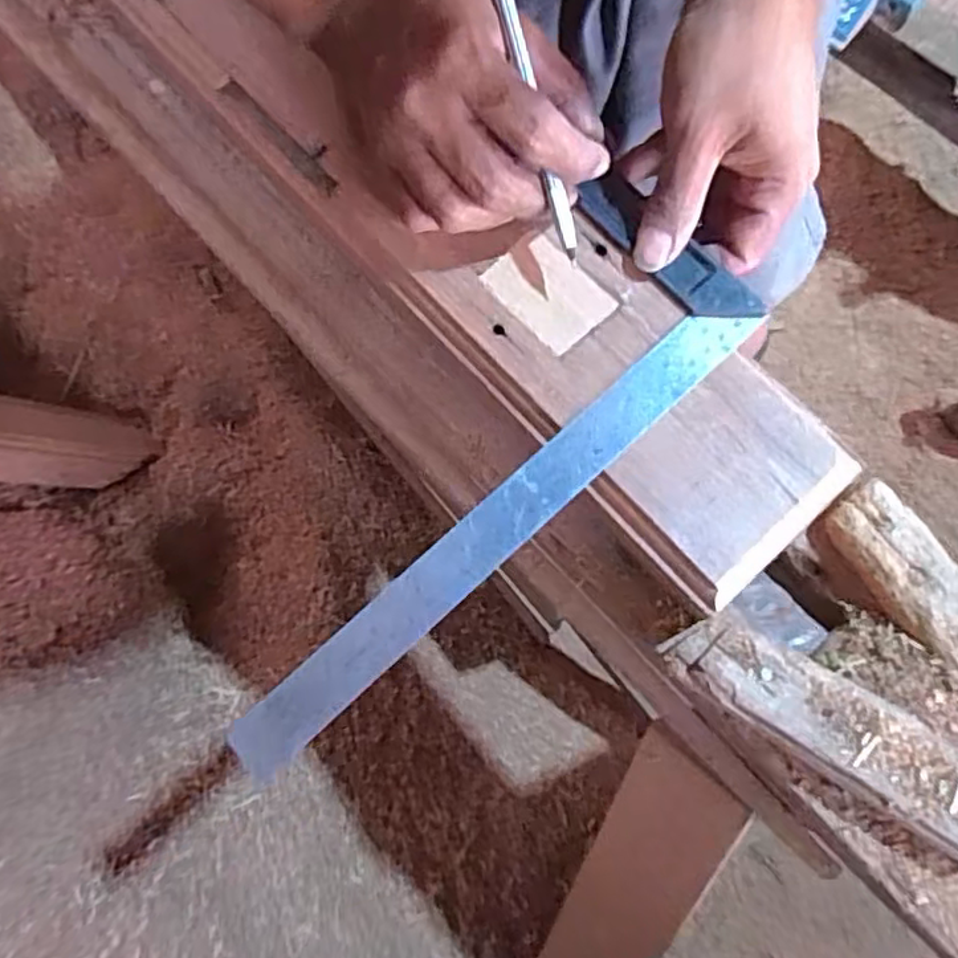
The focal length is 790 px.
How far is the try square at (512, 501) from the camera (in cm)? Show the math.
Edge pixels: (621, 210), (251, 774)
Real size: about 30.1 cm
Apparent size = sqrt((621 - 251)^2 + (774 - 210)^2) = 675 px
Distance from the camera = focal length * real size / apparent size = 790 * 30.1 / 675 = 35.2 cm
